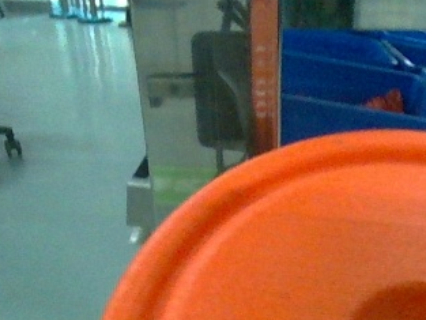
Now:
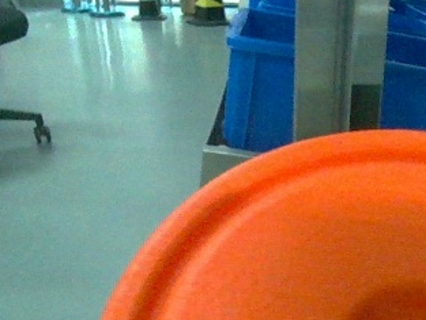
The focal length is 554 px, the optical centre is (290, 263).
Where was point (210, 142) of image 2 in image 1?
[137, 174]
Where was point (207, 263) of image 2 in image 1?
moved
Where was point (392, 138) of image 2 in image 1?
on the gripper
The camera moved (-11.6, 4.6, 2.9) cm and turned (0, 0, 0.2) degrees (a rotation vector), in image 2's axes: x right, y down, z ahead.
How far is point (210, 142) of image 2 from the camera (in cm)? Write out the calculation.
Same point in image 1: (137, 174)
Lens distortion: small
With the camera's turn undone = (137, 174) rotated by (0, 0, -0.2) degrees = (137, 175)
Shift in x = 137 - 210 = -73 px
Pixels from centre = 137 - 290 = -153 px
Depth = (focal length × move right - pixels from centre × move ahead) / shift = (554 × (-11.6) - (-153) × 2.9) / (-73) = (-6426.4 - (-443.7)) / (-73) = -5982.7 / (-73) = 82.0 cm
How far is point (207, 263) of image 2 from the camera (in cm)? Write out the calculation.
Same point in image 1: it moved, so can't triangulate
Depth ≈ 8.1 cm
